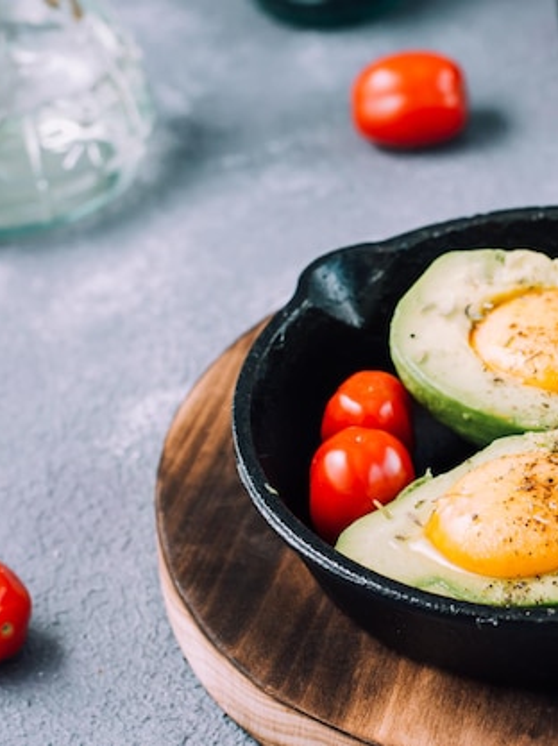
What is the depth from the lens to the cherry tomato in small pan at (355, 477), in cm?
54.9
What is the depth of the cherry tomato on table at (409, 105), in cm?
79.2
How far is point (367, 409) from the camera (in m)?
0.577
